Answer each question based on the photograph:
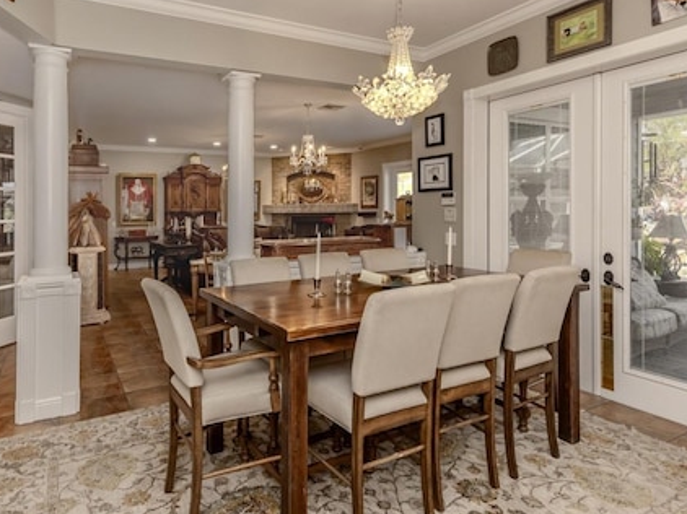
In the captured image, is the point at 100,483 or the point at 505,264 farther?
the point at 505,264

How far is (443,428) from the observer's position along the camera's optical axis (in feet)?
7.17

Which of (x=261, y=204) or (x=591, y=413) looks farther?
(x=261, y=204)

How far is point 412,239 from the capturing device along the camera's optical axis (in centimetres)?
469

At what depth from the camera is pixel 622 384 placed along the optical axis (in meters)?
3.41

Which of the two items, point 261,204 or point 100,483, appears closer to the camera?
point 100,483

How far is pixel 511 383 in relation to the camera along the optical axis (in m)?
2.41

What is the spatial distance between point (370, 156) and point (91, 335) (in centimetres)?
641

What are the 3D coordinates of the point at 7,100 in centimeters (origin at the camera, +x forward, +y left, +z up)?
(433, 334, 156)

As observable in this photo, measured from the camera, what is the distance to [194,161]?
30.4 ft

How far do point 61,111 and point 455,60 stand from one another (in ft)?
10.3

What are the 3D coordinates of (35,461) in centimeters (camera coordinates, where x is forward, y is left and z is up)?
(231, 162, -107)

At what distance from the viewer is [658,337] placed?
3250 mm

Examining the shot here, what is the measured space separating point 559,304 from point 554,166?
1560 mm

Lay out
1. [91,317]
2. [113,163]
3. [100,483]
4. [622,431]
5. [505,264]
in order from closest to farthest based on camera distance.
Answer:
[100,483] < [622,431] < [505,264] < [91,317] < [113,163]

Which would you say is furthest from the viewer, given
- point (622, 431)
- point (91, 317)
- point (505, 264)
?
point (91, 317)

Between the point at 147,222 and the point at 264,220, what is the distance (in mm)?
2460

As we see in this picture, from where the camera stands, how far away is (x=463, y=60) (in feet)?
13.5

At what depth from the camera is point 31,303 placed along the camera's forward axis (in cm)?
270

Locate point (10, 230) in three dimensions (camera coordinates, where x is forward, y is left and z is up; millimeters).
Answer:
(4304, 3282, 265)

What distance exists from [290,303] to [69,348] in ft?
5.48

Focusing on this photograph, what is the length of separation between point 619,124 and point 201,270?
4142 mm

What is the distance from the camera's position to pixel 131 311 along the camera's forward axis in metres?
5.87
